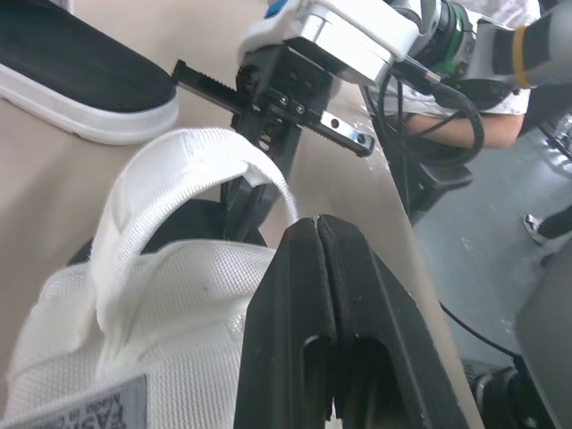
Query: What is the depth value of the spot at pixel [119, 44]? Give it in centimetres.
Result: 24.7
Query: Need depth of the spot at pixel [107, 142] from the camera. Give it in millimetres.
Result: 218
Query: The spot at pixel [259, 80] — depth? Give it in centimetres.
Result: 18.2
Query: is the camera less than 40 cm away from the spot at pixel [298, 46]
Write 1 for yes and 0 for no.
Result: 1
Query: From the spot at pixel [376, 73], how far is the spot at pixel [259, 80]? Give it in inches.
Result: 2.7
